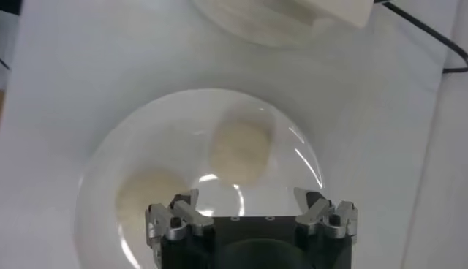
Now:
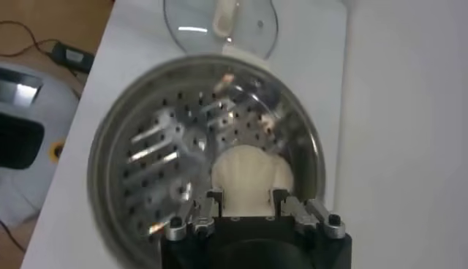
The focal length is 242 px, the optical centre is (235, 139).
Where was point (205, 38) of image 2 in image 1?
out of view
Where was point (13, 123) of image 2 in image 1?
out of view
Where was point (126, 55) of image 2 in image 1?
out of view
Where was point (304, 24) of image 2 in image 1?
out of view
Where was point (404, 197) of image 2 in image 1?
out of view
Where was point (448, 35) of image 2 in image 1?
out of view
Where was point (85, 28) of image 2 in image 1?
out of view
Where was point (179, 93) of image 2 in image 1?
out of view
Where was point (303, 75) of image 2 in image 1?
out of view
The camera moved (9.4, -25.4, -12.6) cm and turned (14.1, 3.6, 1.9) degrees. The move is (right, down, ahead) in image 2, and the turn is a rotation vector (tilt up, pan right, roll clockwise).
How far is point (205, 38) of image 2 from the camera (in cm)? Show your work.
Match in image 1: out of view, so can't triangulate
Depth by eye ≈ 56.4 cm
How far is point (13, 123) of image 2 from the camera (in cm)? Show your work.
Match in image 1: out of view, so can't triangulate
Depth by eye ≈ 80.5 cm
